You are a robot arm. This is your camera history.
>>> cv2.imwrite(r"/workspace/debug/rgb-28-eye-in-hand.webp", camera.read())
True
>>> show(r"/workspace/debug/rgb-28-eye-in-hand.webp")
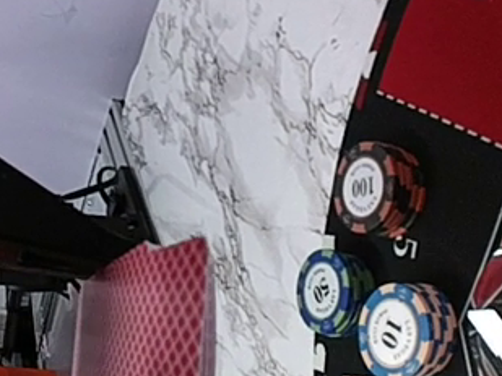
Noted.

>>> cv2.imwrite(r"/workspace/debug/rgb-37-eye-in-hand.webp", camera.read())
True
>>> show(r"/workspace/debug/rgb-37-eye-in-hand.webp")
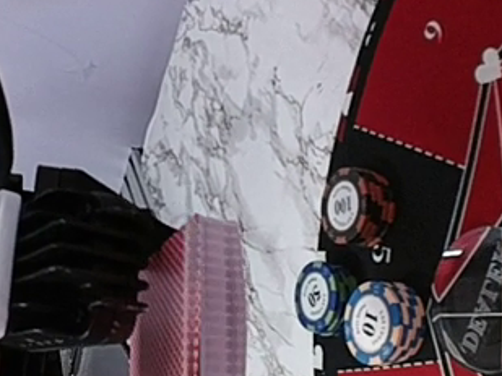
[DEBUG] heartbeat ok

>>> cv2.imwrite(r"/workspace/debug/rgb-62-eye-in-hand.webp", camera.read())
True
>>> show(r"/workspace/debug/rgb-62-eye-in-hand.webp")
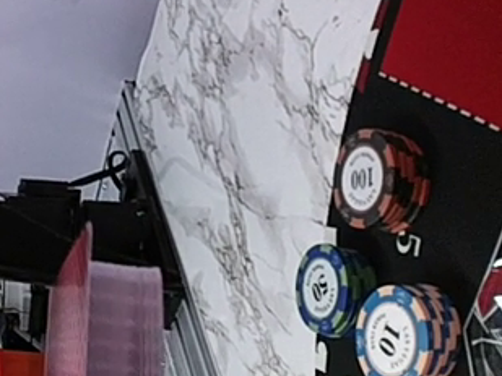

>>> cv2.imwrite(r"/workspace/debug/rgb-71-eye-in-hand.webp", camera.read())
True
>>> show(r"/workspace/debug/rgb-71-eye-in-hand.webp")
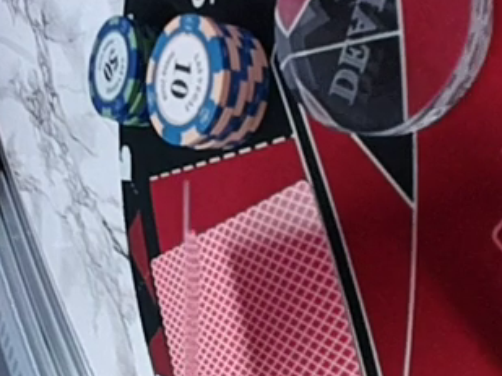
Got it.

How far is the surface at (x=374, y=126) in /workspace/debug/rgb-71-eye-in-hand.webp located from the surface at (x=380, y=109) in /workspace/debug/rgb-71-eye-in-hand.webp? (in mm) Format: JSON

{"result_mm": 5}

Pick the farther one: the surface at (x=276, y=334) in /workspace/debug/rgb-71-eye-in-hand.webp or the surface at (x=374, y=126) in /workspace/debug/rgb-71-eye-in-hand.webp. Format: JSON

{"result": "surface at (x=276, y=334) in /workspace/debug/rgb-71-eye-in-hand.webp"}

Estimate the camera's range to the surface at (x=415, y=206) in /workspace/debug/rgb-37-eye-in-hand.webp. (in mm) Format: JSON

{"result_mm": 269}

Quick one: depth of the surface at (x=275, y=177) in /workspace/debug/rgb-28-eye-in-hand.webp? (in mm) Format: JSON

{"result_mm": 343}

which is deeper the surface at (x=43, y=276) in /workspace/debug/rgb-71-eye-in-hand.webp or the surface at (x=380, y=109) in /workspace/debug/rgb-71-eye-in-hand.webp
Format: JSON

{"result": "surface at (x=43, y=276) in /workspace/debug/rgb-71-eye-in-hand.webp"}

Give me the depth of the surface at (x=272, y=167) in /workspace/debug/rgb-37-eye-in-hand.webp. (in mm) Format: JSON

{"result_mm": 403}

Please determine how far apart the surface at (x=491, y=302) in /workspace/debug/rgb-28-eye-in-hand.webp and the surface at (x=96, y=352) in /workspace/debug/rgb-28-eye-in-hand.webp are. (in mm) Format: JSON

{"result_mm": 138}

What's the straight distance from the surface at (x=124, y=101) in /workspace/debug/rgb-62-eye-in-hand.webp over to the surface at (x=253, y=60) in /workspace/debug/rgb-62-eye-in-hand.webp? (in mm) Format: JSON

{"result_mm": 334}

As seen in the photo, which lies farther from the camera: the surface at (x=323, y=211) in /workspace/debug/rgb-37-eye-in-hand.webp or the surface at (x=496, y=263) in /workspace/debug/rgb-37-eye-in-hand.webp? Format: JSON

{"result": "surface at (x=323, y=211) in /workspace/debug/rgb-37-eye-in-hand.webp"}

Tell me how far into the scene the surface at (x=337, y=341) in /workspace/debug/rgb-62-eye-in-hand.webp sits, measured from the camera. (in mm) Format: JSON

{"result_mm": 257}

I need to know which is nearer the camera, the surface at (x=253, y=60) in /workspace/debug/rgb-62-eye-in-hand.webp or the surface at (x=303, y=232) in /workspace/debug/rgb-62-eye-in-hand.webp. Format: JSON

{"result": "surface at (x=303, y=232) in /workspace/debug/rgb-62-eye-in-hand.webp"}

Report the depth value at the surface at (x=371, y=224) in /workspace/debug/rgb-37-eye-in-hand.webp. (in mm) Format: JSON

{"result_mm": 280}

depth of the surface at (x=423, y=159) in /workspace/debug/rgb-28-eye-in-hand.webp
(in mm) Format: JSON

{"result_mm": 237}

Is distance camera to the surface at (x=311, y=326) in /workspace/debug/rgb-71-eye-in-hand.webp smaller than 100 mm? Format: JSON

{"result": false}

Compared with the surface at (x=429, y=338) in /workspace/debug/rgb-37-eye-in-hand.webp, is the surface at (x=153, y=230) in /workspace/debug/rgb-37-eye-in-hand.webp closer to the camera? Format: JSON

{"result": true}

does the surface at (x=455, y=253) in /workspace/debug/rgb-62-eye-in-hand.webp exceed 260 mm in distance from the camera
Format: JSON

{"result": false}

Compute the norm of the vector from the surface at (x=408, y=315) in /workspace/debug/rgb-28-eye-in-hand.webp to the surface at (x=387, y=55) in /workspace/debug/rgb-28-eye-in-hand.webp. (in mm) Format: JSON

{"result_mm": 124}

